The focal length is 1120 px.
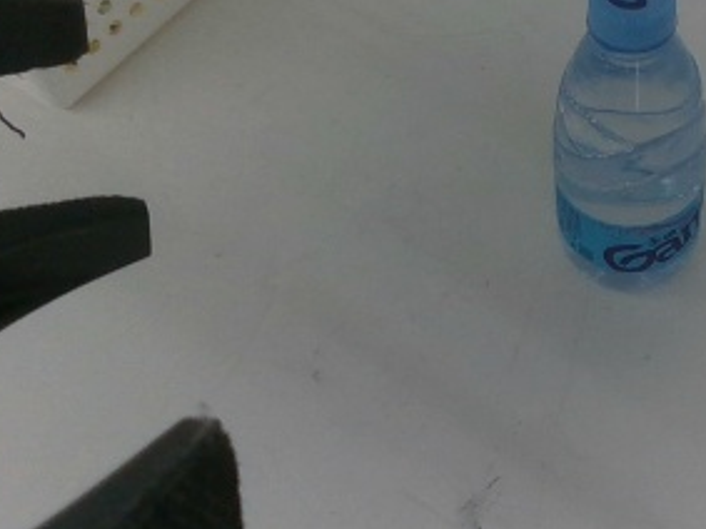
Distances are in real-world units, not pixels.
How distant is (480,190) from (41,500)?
23.8cm

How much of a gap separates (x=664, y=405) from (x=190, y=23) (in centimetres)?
34.2

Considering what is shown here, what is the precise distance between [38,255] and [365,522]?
0.23 m

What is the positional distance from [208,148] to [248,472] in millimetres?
181

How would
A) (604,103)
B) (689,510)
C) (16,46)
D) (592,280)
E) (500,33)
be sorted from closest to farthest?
(16,46), (604,103), (689,510), (592,280), (500,33)

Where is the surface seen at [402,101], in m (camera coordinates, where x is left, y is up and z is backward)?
(-0.026, 0.085, -0.588)

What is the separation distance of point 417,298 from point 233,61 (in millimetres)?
187

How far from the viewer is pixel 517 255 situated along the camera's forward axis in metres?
0.53

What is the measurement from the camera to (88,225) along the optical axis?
0.921ft

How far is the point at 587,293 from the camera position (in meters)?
0.51

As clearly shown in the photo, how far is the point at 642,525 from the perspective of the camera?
1.468ft

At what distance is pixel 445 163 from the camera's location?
1.845ft

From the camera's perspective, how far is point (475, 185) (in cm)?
55.2

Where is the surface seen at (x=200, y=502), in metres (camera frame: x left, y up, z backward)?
(0.014, -0.022, -0.110)

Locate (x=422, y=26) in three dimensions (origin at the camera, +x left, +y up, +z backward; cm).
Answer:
(-3.8, 13.1, -61.6)

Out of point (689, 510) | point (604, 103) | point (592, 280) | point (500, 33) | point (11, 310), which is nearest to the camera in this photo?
point (11, 310)

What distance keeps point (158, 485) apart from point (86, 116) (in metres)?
0.54

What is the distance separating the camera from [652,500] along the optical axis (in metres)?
0.45

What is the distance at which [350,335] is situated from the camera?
0.52 meters

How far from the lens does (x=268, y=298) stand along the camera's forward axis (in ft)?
1.76

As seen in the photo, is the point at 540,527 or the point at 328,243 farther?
the point at 328,243

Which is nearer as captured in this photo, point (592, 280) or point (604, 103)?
point (604, 103)

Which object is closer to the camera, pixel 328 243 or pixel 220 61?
pixel 328 243
